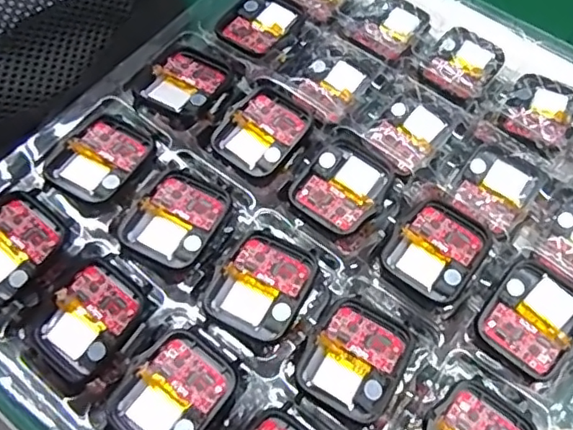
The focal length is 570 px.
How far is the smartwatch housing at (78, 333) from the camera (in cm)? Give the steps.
Edge pixels: (124, 277), (47, 364)
Real size ≈ 4.7 cm
Size in the image = √((124 - 47)² + (364 - 277)²) = 116 px
Distance = focal length · real size / size in the image = 570 · 4.7 / 116 = 23.1 cm
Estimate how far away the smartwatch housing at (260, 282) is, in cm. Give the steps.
Edge pixels: (284, 245), (234, 332)
Real size ≈ 4.1 cm
Size in the image = √((284 - 234)² + (332 - 245)²) = 100 px
Distance = focal length · real size / size in the image = 570 · 4.1 / 100 = 23.4 cm
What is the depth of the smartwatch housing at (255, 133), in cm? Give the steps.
Edge pixels: (289, 101), (235, 168)
Real size ≈ 4.1 cm
Size in the image = √((289 - 235)² + (168 - 101)²) = 86 px
Distance = focal length · real size / size in the image = 570 · 4.1 / 86 = 27.2 cm
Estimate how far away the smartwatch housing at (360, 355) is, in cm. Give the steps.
Edge pixels: (380, 315), (328, 409)
Real size ≈ 4.2 cm
Size in the image = √((380 - 328)² + (409 - 315)²) = 107 px
Distance = focal length · real size / size in the image = 570 · 4.2 / 107 = 22.4 cm
